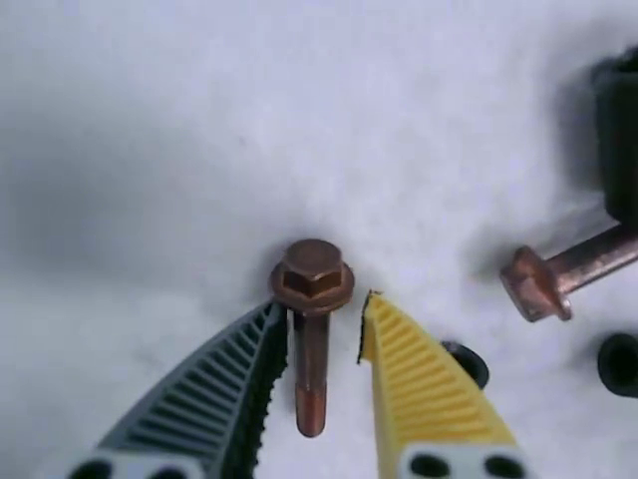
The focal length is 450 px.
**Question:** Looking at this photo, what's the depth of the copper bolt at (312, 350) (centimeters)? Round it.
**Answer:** 12 cm

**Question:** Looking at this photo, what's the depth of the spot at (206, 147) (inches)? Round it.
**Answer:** 4 in

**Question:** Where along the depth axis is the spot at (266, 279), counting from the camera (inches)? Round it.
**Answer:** 5 in

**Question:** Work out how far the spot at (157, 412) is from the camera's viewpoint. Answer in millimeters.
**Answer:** 87 mm

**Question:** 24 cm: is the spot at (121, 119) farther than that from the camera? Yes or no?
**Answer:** No

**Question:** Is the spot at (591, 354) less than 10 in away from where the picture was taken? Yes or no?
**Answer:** Yes

